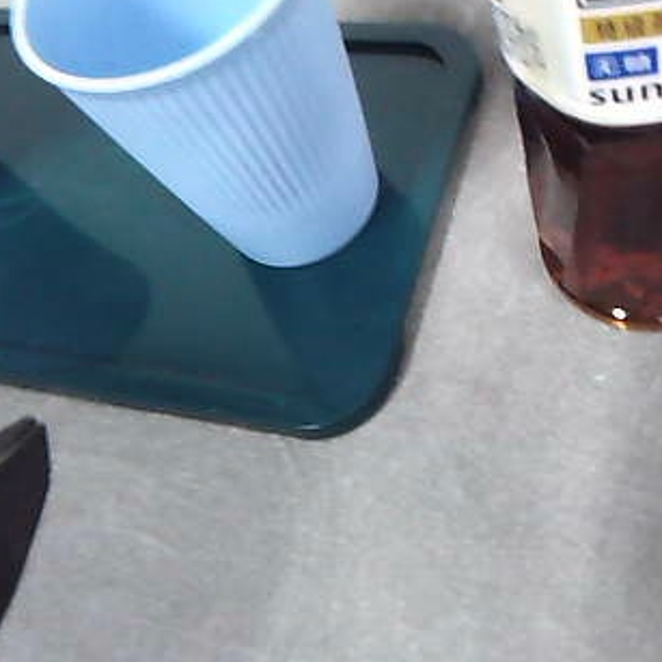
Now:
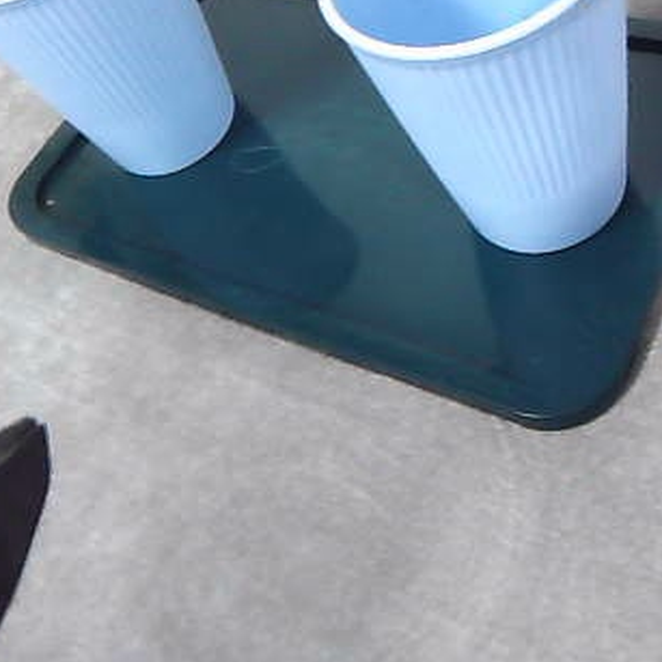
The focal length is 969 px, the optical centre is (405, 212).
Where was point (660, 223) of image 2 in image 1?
[414, 217]
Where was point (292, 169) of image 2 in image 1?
[47, 216]
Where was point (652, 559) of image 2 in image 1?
[434, 545]
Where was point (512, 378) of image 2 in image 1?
[286, 393]
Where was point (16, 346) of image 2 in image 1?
out of view
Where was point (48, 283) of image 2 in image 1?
out of view
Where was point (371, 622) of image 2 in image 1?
out of view
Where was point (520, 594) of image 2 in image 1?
[313, 606]
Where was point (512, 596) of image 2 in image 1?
[305, 610]
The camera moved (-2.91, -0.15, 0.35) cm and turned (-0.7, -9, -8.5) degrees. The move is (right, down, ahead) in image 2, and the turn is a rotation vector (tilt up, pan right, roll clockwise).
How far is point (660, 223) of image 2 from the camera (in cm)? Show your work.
In image 1: (414, 217)
Lens distortion: small
Corrected for the turn = (414, 217) rotated by (0.7, 9, 8.5) degrees = (567, 218)
Shift in x = 567 - 660 = -93 px
Pixels from centre = 567 - 405 = 162 px
Depth = (focal length * move right - pixels from centre * move ahead) / shift = (969 * (-2.91) - 162 * 0.35) / (-93) = (-2819.79 - 56.7) / (-93) = -2876.49 / (-93) = 30.9 cm
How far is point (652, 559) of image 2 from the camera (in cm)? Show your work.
In image 1: (434, 545)
Lens distortion: small
Corrected for the turn = (434, 545) rotated by (0.7, 9, 8.5) degrees = (538, 548)
Shift in x = 538 - 652 = -114 px
Pixels from centre = 538 - 405 = 133 px
Depth = (focal length * move right - pixels from centre * move ahead) / shift = (969 * (-2.91) - 133 * 0.35) / (-114) = (-2819.79 - 46.55) / (-114) = -2866.34 / (-114) = 25.1 cm
